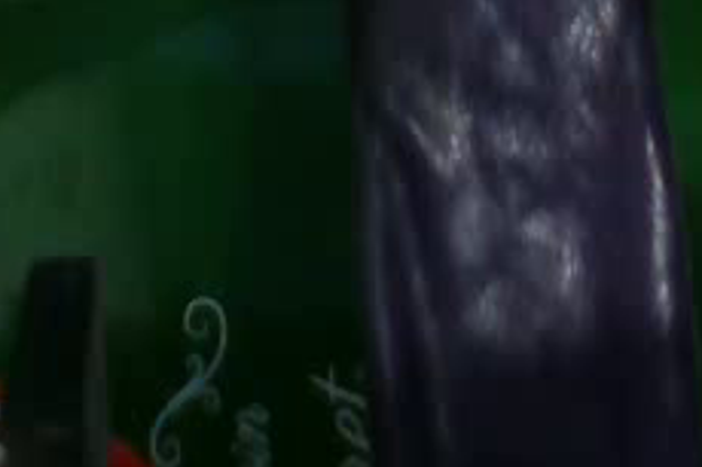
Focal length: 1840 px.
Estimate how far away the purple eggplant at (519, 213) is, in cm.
20.3
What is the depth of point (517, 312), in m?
0.20
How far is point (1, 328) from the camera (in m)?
0.23
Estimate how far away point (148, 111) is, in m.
0.23
